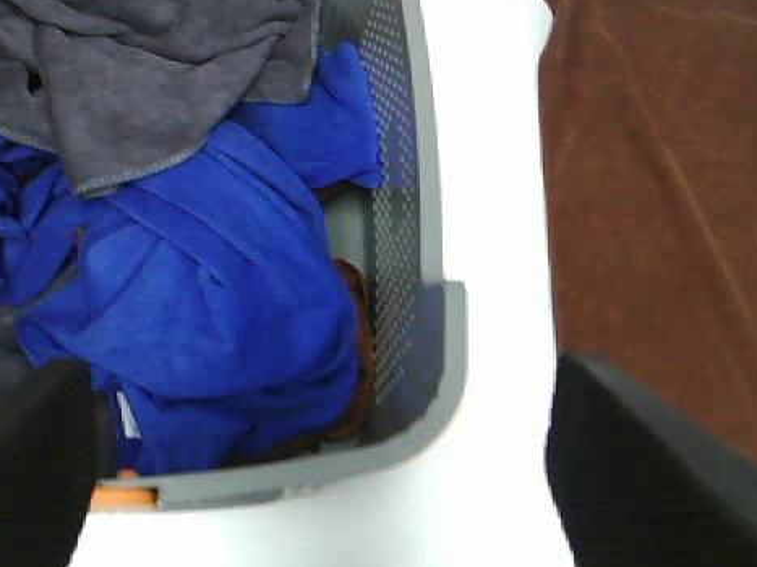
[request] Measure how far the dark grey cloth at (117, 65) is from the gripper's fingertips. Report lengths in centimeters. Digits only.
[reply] 41.5
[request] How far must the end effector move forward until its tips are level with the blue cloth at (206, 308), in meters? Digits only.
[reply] 0.290
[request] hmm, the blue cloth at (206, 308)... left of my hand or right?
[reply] left
